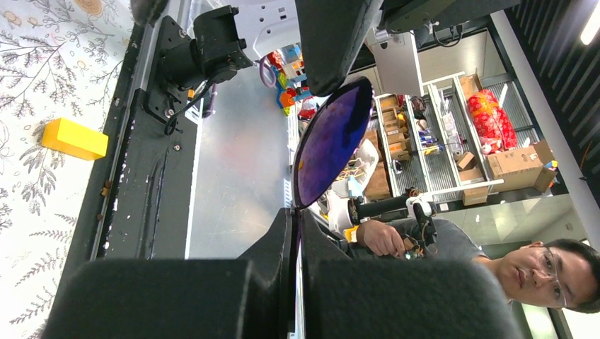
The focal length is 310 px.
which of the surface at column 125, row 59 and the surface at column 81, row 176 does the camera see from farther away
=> I think the surface at column 125, row 59.
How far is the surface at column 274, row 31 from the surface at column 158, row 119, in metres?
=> approx 0.212 meters
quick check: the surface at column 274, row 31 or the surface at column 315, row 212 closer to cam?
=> The surface at column 274, row 31 is nearer.
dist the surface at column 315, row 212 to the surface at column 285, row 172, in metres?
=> Around 0.200 meters.
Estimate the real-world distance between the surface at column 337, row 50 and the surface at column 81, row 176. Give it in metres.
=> 0.344 meters or so.
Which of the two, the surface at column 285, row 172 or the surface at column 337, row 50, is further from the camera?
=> The surface at column 285, row 172 is further away.
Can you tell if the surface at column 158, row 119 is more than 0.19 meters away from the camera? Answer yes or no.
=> Yes.
